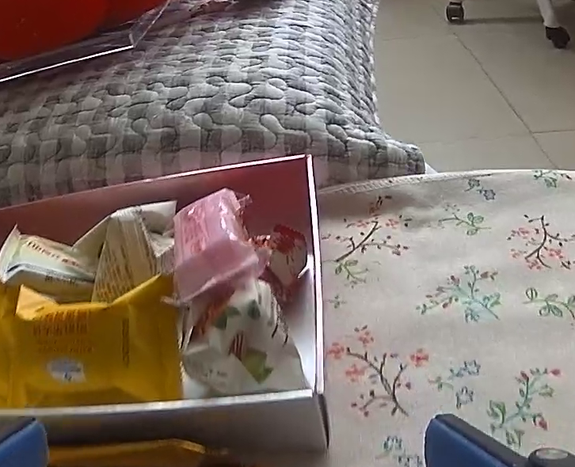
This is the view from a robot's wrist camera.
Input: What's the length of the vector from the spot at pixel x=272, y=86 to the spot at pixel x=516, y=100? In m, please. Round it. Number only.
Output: 0.91
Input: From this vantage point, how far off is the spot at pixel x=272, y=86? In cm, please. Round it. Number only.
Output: 44
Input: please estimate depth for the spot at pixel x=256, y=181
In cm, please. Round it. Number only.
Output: 39
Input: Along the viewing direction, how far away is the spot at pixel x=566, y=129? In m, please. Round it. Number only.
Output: 1.06
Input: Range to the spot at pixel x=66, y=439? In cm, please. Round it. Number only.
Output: 25
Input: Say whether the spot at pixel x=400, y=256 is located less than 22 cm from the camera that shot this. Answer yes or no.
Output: no
